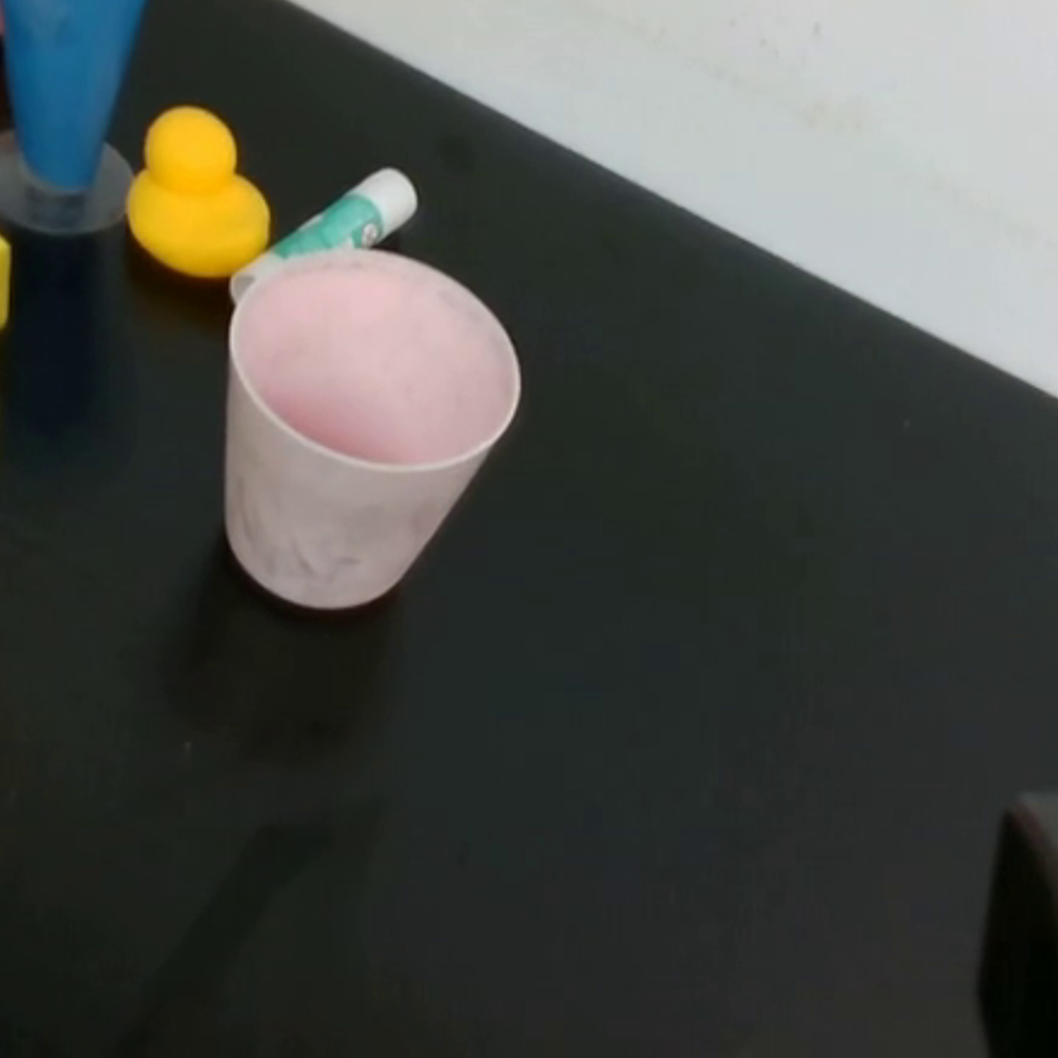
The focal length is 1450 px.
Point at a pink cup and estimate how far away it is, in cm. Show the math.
Location: (372, 401)
Edges: (373, 251), (373, 598)
Apparent size = 598 − 251 = 347 px
Real size ≈ 11.0 cm
Distance = focal length × real size / apparent size = 1450 × 11.0 / 347 = 46.0 cm
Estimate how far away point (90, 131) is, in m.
0.522
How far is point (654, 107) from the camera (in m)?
0.656
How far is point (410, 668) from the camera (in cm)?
46.2
